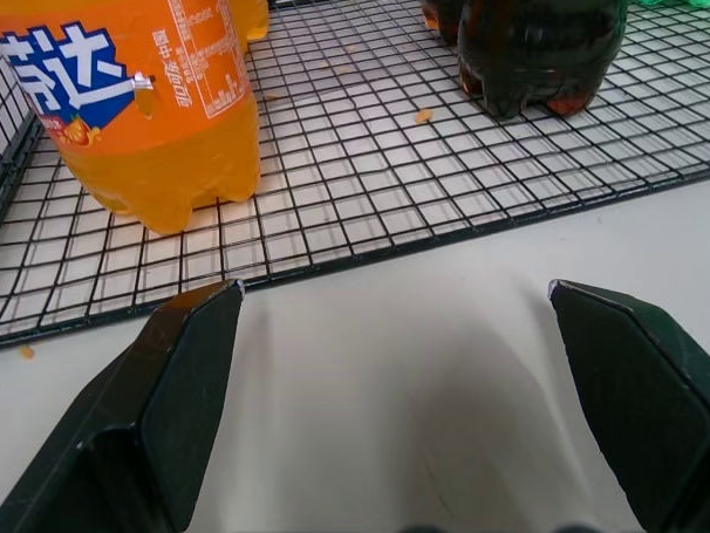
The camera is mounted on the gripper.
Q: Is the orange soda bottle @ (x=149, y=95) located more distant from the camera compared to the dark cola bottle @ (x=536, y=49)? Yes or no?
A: no
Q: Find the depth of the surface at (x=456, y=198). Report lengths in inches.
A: I'd estimate 6.5 in.
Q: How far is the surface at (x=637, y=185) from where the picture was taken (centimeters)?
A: It's 15.9 cm away.
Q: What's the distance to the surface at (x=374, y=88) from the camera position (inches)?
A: It's 9.2 in away.
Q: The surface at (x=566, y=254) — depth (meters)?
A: It's roughly 0.144 m from the lens.
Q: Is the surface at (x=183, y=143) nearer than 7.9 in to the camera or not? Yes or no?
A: yes
